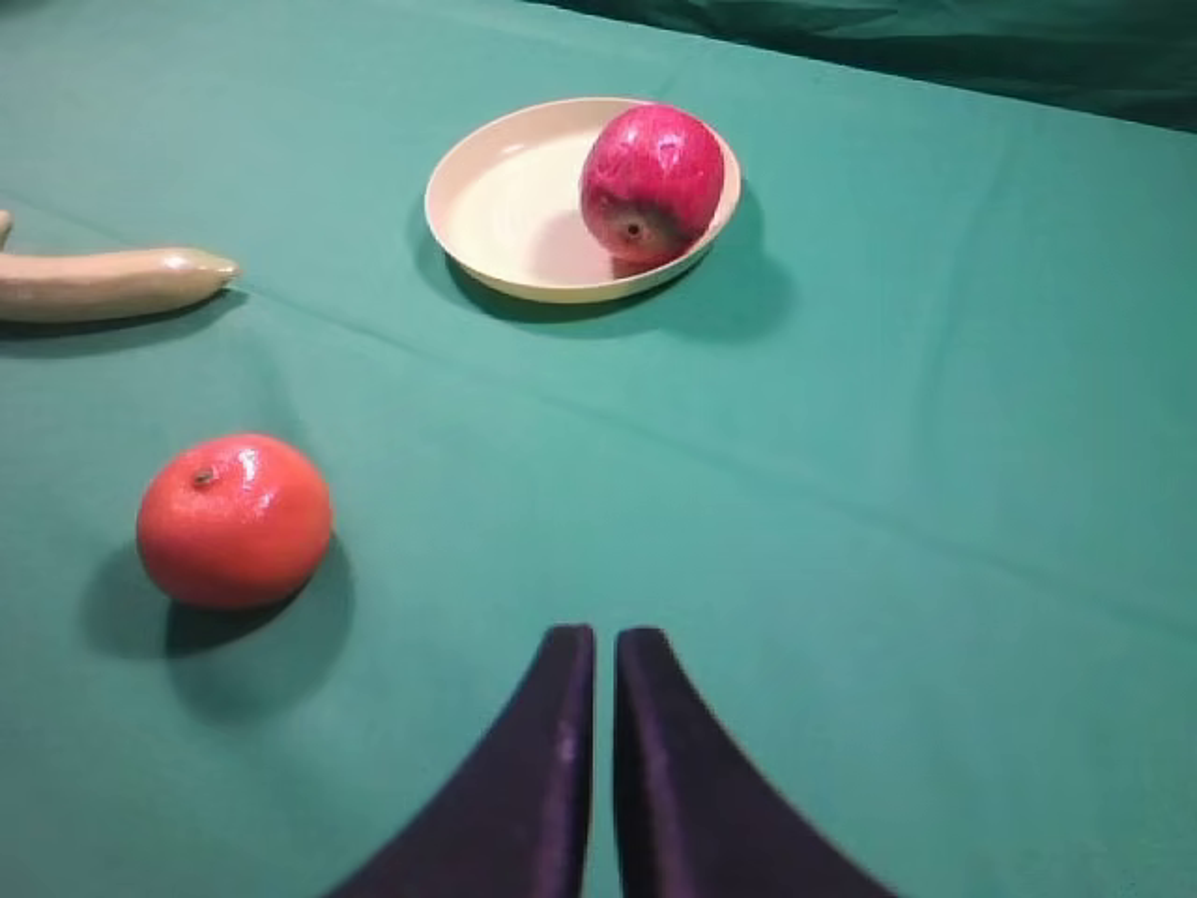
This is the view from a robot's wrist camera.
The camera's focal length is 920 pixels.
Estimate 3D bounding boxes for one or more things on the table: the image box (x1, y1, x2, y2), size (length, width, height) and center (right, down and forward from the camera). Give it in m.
red tomato: [137, 434, 333, 610], [0.070, 0.060, 0.057], [-0.146, 0.036, 0.387] m

